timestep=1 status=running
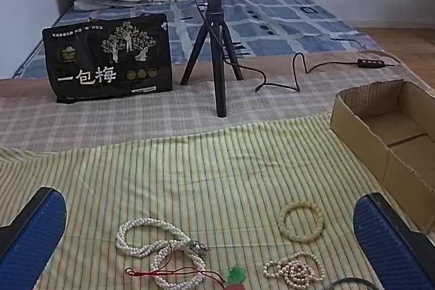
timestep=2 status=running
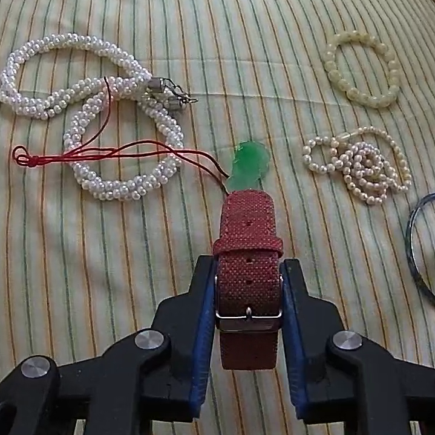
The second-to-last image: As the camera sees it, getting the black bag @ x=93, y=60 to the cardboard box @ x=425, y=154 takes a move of 54.9 centimetres to the right, 15.6 centimetres down and 15.3 centimetres back.
